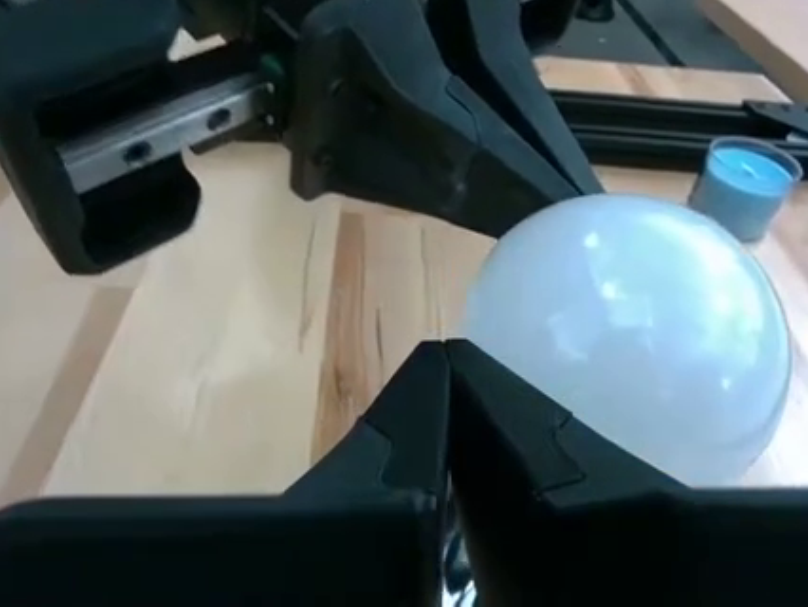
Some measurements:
> gripper to the lightbulb @ x=623, y=310: go left or go right?
1: right
2: left
1
> Camera-to-lightbulb @ x=623, y=310 range?
1: 251 mm
2: 374 mm
3: 168 mm
4: 113 mm
4
> wrist view, how much up or down to line the jaws with the lightbulb @ x=623, y=310?
Up by 8 mm
